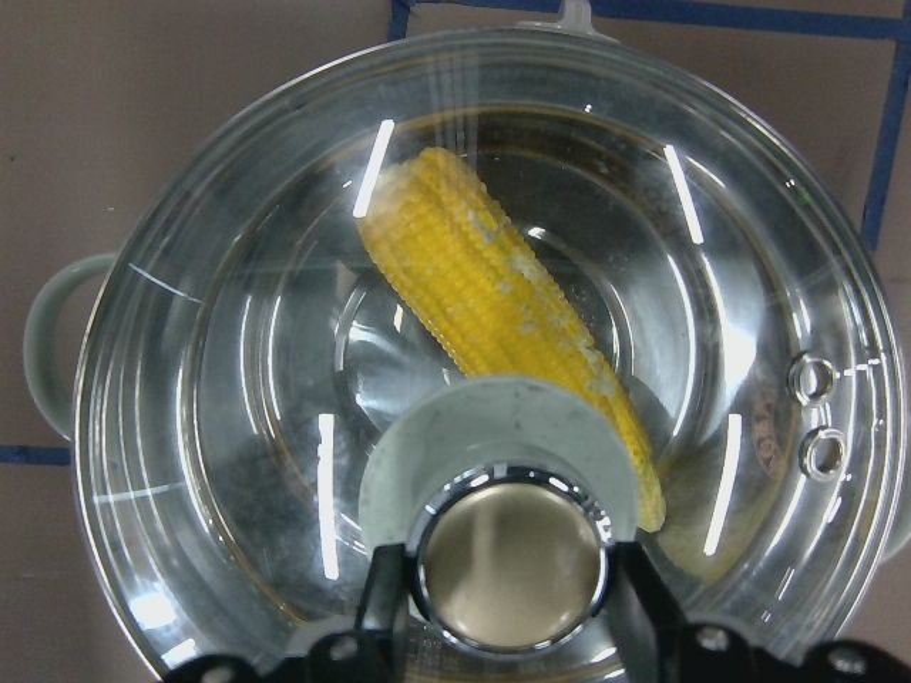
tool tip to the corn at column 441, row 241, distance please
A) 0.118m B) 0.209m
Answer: A
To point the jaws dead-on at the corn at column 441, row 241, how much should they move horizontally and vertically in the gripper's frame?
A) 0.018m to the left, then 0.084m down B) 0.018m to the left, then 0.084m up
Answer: B
